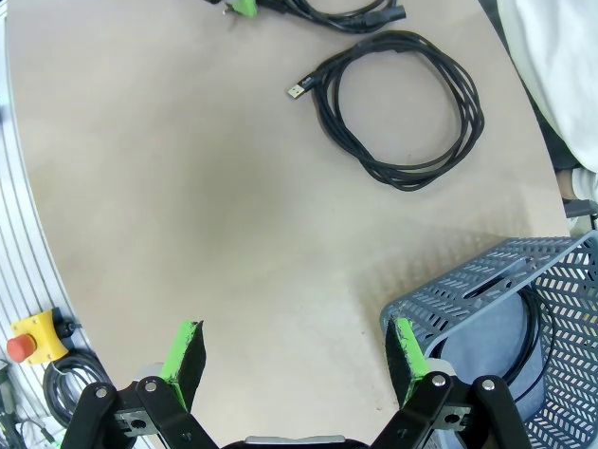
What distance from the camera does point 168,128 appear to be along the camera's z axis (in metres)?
0.315

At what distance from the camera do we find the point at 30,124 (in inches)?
11.70

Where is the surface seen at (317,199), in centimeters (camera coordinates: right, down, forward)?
(1.7, -2.4, 33.1)

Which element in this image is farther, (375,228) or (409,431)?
(375,228)

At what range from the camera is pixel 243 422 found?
329 mm

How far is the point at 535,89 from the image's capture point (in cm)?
34.0

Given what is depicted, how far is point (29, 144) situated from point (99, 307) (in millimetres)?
203

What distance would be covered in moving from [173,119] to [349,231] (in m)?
0.207

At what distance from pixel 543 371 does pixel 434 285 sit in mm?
239

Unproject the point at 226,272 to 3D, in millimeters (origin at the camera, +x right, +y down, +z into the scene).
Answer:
(-70, 46, 324)

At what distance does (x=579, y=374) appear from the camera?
0.288 metres

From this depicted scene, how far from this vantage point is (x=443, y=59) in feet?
1.021

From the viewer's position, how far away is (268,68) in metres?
0.323

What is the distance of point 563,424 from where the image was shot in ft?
1.005

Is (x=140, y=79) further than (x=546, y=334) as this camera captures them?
No

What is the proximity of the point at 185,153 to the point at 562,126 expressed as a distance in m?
0.446

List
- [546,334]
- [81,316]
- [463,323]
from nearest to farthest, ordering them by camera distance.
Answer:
[463,323], [81,316], [546,334]
